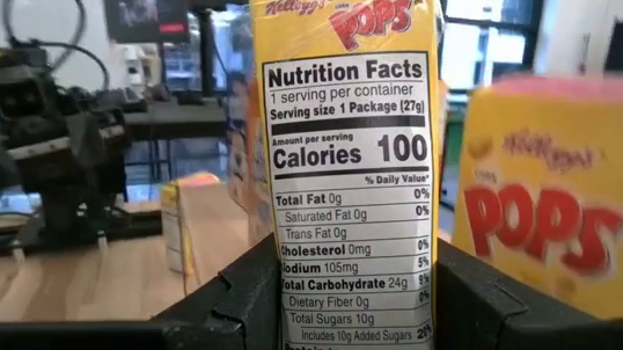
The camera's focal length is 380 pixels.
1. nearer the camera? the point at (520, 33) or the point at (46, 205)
point at (46, 205)
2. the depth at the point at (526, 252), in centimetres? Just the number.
13.9
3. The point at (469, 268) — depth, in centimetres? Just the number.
7.6
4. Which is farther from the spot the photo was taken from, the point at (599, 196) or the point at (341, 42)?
point at (599, 196)
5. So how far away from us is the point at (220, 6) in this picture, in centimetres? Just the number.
128.8
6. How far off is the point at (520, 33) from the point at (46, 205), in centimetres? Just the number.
454.8
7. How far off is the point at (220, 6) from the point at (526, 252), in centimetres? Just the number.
135.7
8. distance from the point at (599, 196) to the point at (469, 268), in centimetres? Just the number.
7.0
